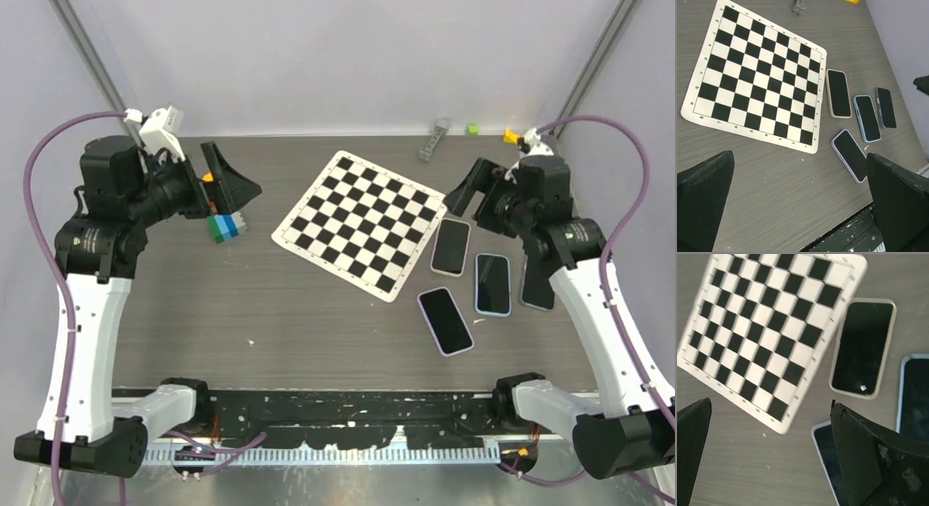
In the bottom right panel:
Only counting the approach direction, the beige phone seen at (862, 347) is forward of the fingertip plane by 0.18 m.
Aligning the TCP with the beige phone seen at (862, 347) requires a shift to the right.
